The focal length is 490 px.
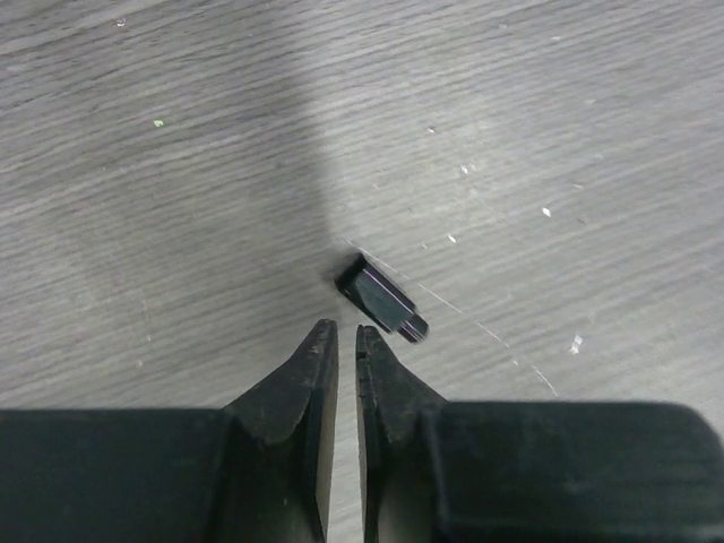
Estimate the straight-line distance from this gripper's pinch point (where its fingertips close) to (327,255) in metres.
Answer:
0.025

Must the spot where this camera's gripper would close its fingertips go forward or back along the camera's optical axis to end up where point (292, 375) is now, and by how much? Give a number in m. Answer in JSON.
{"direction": "back", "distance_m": 0.050}

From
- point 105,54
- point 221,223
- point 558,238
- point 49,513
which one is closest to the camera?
point 49,513

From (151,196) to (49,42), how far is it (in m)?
0.044

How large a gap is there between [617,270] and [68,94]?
0.185 m

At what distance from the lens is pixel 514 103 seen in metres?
0.151

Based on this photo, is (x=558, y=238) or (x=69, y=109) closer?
(x=69, y=109)

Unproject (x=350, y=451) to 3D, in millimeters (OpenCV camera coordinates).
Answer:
(-4, 68, 182)

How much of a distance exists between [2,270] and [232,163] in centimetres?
7.1

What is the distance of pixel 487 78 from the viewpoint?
0.481 feet

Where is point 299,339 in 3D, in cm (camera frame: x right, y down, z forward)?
(-2.1, 2.3, 16.2)

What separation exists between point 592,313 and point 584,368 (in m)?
0.024

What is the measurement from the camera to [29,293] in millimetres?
138

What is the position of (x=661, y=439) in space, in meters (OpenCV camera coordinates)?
(0.020, 0.011, 0.033)

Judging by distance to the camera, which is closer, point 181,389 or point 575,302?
point 181,389

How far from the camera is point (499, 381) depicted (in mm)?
187

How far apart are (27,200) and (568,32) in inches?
6.39

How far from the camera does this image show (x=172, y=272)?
0.145m

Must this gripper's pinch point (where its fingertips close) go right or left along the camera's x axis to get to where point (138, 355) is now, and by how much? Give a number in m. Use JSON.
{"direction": "left", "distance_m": 0.065}

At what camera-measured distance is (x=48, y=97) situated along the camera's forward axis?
4.82 inches

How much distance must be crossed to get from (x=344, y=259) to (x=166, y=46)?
0.252 feet

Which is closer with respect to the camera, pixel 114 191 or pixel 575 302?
pixel 114 191

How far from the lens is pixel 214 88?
131 mm

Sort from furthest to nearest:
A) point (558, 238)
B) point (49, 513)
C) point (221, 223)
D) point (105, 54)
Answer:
point (558, 238) > point (221, 223) > point (105, 54) > point (49, 513)

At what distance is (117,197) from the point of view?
5.29 inches

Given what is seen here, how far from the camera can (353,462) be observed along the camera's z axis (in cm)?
18.5

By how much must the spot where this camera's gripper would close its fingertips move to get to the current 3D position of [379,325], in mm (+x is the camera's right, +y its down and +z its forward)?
(11, -1, 16)
